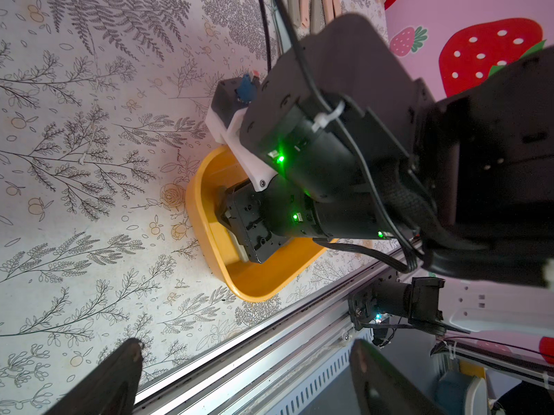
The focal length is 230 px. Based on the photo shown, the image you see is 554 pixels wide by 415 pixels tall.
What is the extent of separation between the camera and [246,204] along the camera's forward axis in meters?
0.21

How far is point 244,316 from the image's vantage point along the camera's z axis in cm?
31.1

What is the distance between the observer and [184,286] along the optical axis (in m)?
0.26

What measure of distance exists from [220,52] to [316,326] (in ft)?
1.39

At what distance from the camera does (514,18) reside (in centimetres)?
56.0

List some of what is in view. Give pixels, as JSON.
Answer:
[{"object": "box", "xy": [252, 286]}]

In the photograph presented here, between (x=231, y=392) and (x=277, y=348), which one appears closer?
(x=231, y=392)

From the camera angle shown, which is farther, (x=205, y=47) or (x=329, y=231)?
(x=205, y=47)

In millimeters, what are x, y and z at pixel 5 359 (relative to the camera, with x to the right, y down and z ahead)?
(-219, 115, 159)

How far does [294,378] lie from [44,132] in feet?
1.38

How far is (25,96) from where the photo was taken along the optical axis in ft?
0.60

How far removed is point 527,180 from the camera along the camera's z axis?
10.2cm

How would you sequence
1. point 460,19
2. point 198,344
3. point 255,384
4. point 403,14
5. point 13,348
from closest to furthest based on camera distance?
point 13,348, point 198,344, point 255,384, point 460,19, point 403,14

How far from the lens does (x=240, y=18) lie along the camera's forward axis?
345mm

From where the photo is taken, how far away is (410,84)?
0.12 metres

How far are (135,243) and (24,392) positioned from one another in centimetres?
13.9

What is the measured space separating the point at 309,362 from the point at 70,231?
371 millimetres

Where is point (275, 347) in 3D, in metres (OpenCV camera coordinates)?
(-0.004, 0.195, 0.340)
